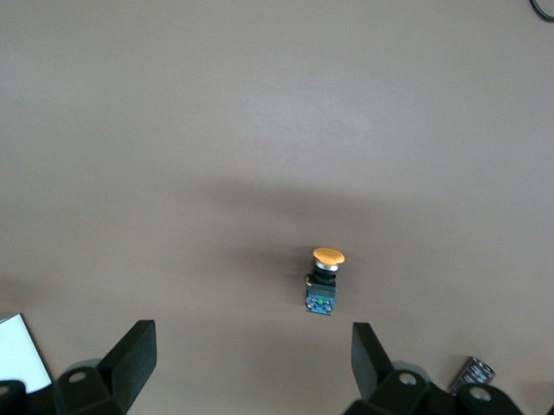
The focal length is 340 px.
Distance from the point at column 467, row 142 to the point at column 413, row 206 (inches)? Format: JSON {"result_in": 3.8}
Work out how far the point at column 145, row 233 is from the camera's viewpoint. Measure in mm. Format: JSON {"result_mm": 452}
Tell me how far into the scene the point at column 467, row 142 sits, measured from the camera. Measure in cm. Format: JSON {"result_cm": 39.7}
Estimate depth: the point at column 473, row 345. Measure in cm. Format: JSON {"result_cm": 44.3}
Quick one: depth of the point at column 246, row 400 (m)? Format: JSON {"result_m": 0.487}
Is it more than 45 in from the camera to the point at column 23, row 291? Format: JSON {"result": false}
